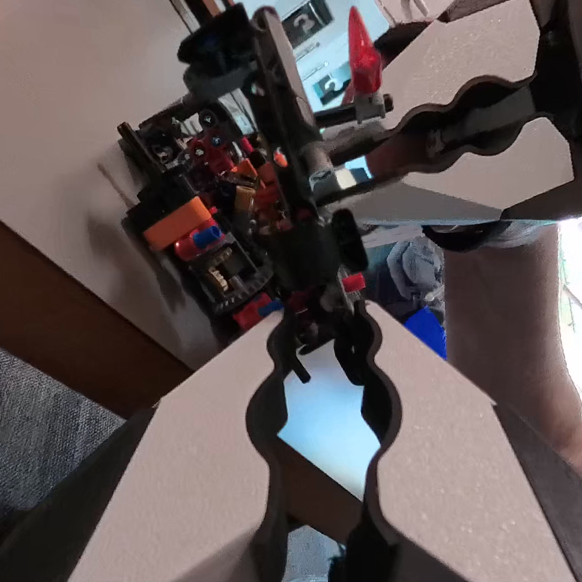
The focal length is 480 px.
Query: Given the point at (418,289) and the assembly at (296,158), return the one closer to the camera. Answer in JSON.
Result: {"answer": "assembly at (296,158)"}
Query: How far is the assembly at (296,158) away from the point at (354,97)? (in cm) Answer in JSON.
Result: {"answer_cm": 2.4}
Query: How far do you reckon the point at (114,448) is from the point at (352,396)? (in cm) Answer in JSON.
Result: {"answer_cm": 29.0}
Query: i need the depth for the point at (354,97)
(in cm) Answer in JSON.
Result: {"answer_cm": 13.3}
Query: Checking: how far is the point at (114,448) from my camera right now? (in cm) Answer in JSON.
Result: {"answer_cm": 8.3}
Query: the depth at the point at (500,12)? (in cm) Answer in JSON.
Result: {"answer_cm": 16.8}
Query: How far apart are the point at (418,289) and the point at (500,12) in real space, point to point? (in cm) Answer in JSON.
Result: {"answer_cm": 86.6}
